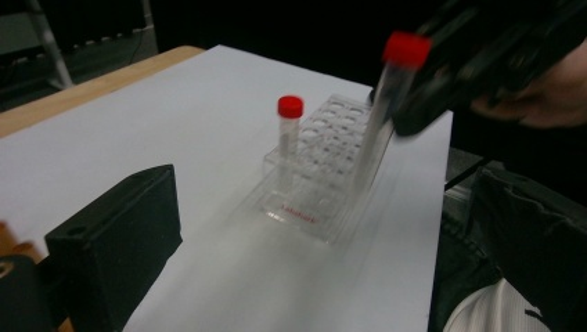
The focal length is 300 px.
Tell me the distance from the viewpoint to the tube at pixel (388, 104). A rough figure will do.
18 cm
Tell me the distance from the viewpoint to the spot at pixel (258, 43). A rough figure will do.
116 cm
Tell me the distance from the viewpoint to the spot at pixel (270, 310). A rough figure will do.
24 cm
